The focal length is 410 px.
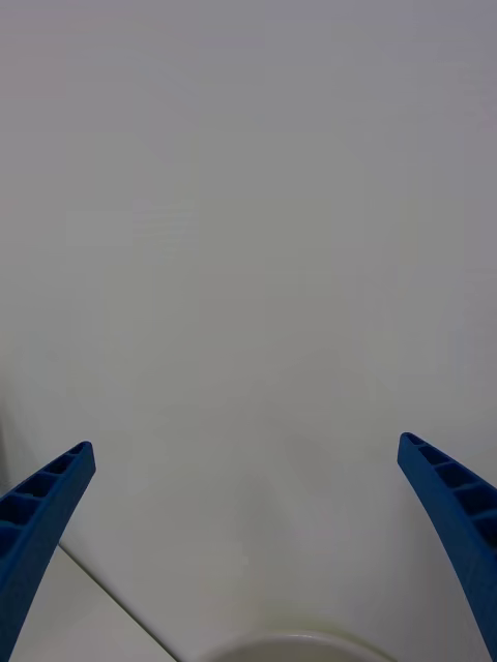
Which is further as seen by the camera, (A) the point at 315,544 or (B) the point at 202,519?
(B) the point at 202,519

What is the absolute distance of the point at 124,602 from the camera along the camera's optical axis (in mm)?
509

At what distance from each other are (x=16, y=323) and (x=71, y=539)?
1.038 ft

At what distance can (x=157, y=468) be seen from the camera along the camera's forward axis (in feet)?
1.216

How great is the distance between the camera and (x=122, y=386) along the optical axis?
371 mm

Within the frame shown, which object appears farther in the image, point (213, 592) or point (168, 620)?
point (168, 620)

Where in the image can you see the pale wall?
[249, 208]

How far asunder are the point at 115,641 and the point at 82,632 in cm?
4.9

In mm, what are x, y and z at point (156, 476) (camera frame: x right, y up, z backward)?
(-81, -132, -375)

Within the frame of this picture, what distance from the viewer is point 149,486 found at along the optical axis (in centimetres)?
38.6

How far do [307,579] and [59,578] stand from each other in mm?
456

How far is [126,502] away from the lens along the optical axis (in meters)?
0.421

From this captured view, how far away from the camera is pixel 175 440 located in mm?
343

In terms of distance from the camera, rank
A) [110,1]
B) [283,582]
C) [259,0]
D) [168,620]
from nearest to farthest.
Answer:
[259,0]
[110,1]
[283,582]
[168,620]

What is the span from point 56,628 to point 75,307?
0.426 meters

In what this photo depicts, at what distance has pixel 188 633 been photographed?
0.422 m

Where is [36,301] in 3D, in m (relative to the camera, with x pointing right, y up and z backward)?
(-0.219, 0.034, -0.427)

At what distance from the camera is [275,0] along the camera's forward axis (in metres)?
0.200
